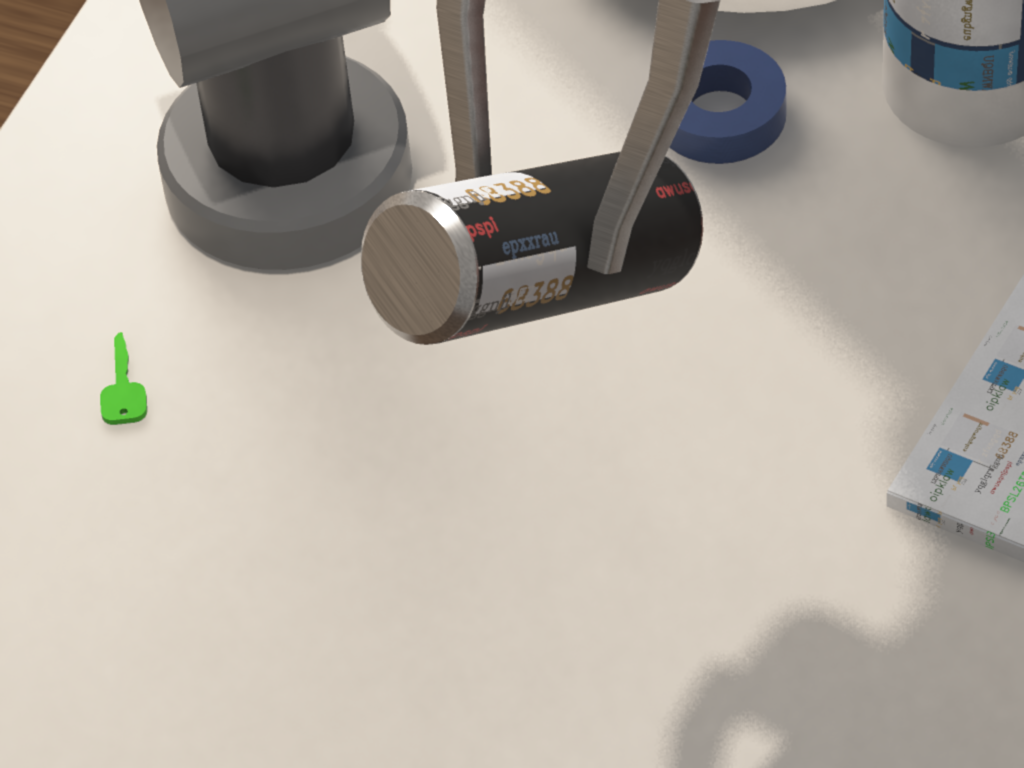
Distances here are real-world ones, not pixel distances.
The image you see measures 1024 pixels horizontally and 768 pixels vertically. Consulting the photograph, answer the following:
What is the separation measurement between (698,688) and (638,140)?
41.0 centimetres

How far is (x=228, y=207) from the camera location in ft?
5.775

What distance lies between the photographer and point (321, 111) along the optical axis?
1.740 metres

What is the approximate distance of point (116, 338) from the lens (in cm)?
175.5

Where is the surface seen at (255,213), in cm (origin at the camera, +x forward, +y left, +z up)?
(175.7, 12.2, 8.1)

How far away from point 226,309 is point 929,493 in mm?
351

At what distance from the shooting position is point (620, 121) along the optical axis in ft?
5.995

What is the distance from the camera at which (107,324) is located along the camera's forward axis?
1.765 metres

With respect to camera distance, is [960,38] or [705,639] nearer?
[705,639]

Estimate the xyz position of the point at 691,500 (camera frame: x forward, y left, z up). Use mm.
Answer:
(1677, -81, -53)

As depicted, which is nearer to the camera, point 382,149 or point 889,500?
point 889,500

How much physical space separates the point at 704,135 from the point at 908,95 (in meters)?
0.101

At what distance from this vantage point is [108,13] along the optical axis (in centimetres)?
189.7

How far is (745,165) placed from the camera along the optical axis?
180.4 centimetres

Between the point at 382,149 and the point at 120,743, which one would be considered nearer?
the point at 120,743

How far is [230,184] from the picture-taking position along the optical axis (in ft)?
5.805

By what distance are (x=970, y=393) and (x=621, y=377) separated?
16.2cm

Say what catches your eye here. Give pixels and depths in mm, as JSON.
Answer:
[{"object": "can", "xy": [519, 248], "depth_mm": 1263}]
